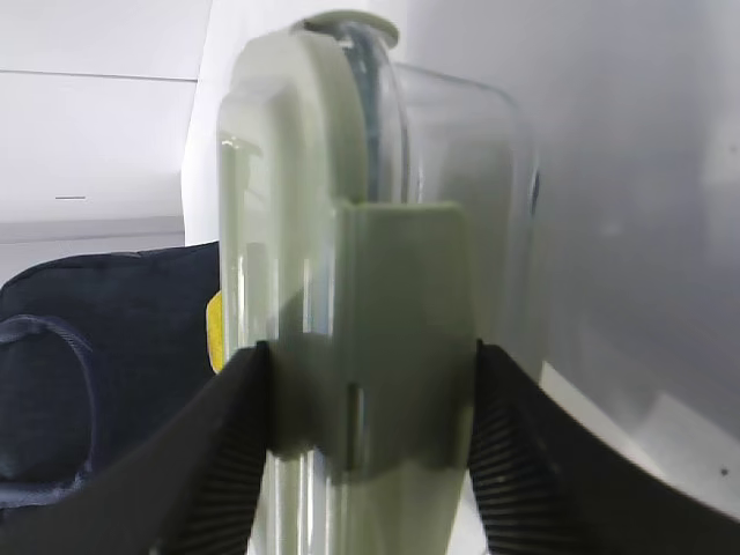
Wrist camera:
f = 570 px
<question>Looking at this photo, what's the depth of pixel 428,448?</question>
<answer>About 10.5 centimeters.</answer>
<question>How far does pixel 118,243 sit from pixel 346,149?</question>
<answer>roughly 135.9 centimeters</answer>
<question>How far is pixel 118,243 from me, looking through this camera?</question>
<answer>The depth is 132.3 centimeters.</answer>
<question>Pixel 2,375: how much farther than pixel 183,434?</question>
<answer>It's 32.6 centimeters farther away.</answer>
<question>Which one is more distant from the lens: pixel 142,100 or pixel 346,149?</question>
<answer>pixel 142,100</answer>
<question>Give the 3D distance separating pixel 183,434 and pixel 2,375.</question>
<answer>Approximately 40.8 centimeters.</answer>
